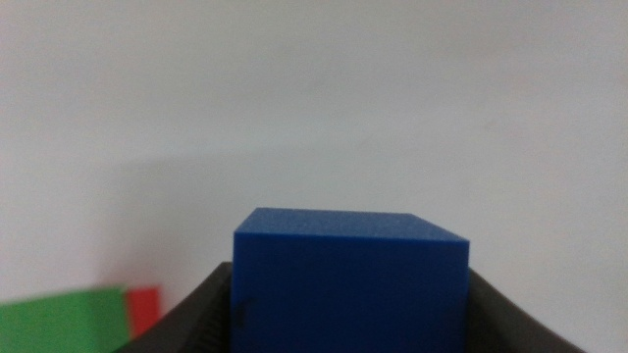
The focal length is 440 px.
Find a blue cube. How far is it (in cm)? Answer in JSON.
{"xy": [349, 284], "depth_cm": 9.5}
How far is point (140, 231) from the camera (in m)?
0.328
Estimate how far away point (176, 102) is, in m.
0.353
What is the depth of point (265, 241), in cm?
9.5
